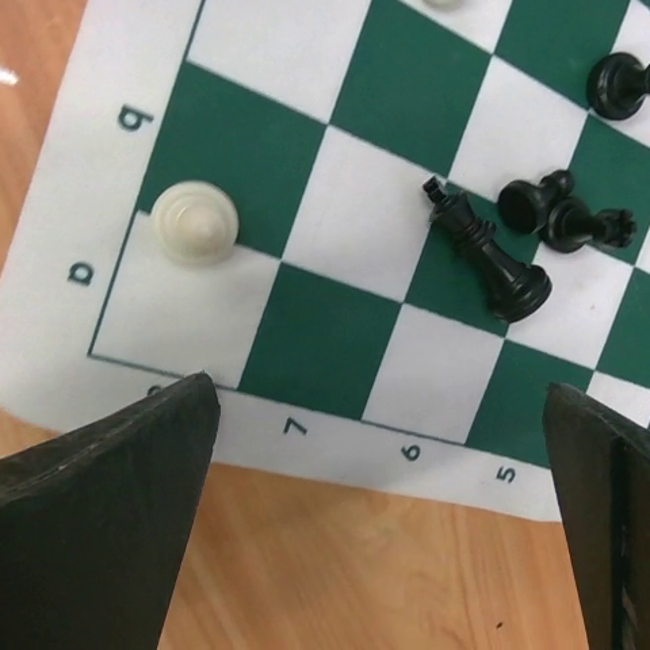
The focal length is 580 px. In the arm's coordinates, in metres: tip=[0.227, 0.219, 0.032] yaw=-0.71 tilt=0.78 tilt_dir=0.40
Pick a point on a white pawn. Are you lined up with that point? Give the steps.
White pawn: pixel (192, 210)
Where the gripper would land if lowered straight down: (354, 373)
Gap right in the image ≈ -0.041 m
Gap up in the image ≈ 0.046 m
Image right, in the arm's axes = (cos(yaw), sin(yaw)) = (cos(-0.71), sin(-0.71)) = (0.758, -0.652)
Image up, in the arm's axes = (-sin(yaw), cos(yaw)) = (0.652, 0.758)
Move = gap right × image right + gap up × image up = -0.041 × (0.758, -0.652) + 0.046 × (0.652, 0.758) = (-0.001, 0.062) m
New position = tip + move = (0.227, 0.219) + (-0.001, 0.062) = (0.226, 0.281) m
Distance to move = √((-0.001)² + 0.062²) = 0.062 m
Lined up (within 0.02 m)? 0.062 ≥ 0.02, so no
